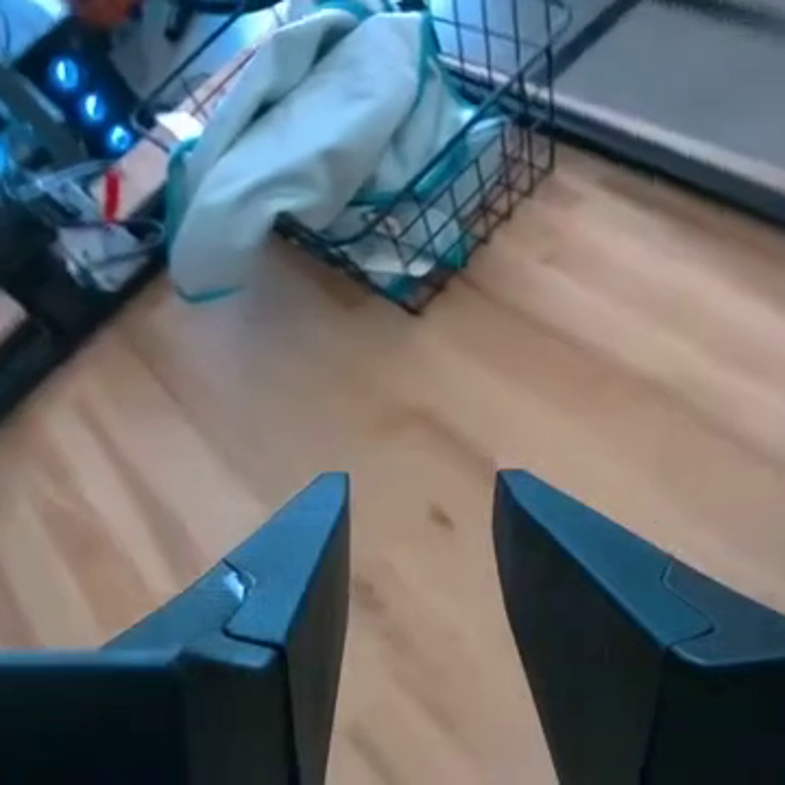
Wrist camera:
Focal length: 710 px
* **the towel at pixel (339, 116) distance to camera:** 18 in
* **L/R of the towel at pixel (339, 116) w.r.t. gripper:** left
